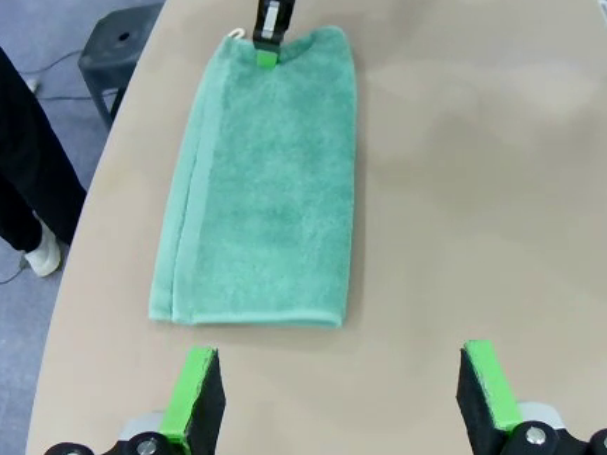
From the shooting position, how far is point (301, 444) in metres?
0.375

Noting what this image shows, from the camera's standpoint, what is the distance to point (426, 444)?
360 millimetres

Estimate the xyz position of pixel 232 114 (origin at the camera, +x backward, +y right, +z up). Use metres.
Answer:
(-0.535, -0.077, 0.121)

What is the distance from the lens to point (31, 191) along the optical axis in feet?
3.704

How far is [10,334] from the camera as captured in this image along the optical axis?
57.29 inches

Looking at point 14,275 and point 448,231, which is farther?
point 14,275

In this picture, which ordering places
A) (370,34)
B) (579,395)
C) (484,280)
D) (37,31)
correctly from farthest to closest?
(37,31), (370,34), (484,280), (579,395)

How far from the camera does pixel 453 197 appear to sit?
454 millimetres

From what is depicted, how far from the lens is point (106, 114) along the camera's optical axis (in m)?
1.500

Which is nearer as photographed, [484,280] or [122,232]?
[484,280]

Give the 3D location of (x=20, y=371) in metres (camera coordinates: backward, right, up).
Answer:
(-1.396, -0.899, -0.450)

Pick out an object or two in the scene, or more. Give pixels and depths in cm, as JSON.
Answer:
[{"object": "whole green towel", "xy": [266, 180], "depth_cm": 48.8}]

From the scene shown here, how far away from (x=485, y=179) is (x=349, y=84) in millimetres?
173

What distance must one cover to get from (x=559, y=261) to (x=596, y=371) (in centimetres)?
10.3

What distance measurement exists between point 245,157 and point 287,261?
124 millimetres

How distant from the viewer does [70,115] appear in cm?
184.4

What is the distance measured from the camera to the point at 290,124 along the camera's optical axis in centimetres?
51.7

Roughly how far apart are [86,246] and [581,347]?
47.4 centimetres
